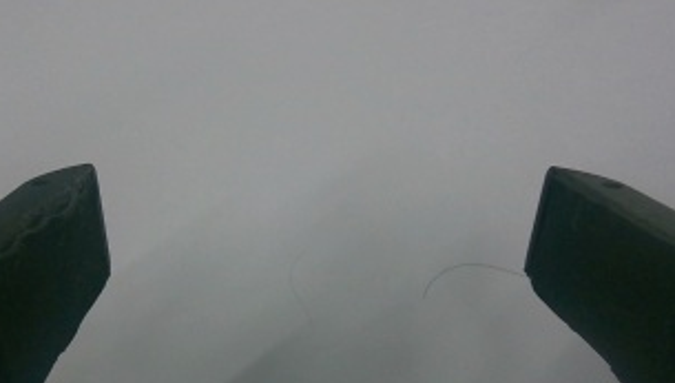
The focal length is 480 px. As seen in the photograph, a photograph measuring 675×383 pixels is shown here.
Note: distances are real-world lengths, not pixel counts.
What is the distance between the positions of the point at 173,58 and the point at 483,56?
0.126m

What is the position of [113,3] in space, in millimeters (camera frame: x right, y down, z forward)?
(-112, -95, 233)

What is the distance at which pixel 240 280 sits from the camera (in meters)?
0.136

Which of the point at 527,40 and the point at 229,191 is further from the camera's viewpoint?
the point at 527,40

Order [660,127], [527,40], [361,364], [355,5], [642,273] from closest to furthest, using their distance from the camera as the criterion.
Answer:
[642,273]
[361,364]
[660,127]
[527,40]
[355,5]

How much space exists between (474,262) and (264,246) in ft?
0.198

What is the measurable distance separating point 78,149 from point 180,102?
4.2 centimetres

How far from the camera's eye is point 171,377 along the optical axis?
11.9cm

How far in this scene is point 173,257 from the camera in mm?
141

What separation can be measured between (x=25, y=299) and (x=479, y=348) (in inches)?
4.00

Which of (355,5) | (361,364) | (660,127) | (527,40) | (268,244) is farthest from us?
(355,5)

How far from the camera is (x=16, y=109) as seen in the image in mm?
187

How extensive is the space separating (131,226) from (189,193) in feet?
0.070

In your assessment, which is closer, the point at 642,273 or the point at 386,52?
the point at 642,273

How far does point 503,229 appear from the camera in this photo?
0.475ft

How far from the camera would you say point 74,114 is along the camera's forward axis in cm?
18.3

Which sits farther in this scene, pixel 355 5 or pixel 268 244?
pixel 355 5

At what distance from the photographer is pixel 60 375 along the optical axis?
0.396 feet

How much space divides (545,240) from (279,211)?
0.081 metres

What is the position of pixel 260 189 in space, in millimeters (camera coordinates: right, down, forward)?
(-26, -1, 156)

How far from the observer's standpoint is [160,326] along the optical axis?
0.128 meters

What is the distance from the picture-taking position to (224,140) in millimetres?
171

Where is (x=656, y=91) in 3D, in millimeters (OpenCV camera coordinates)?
(108, -34, 177)
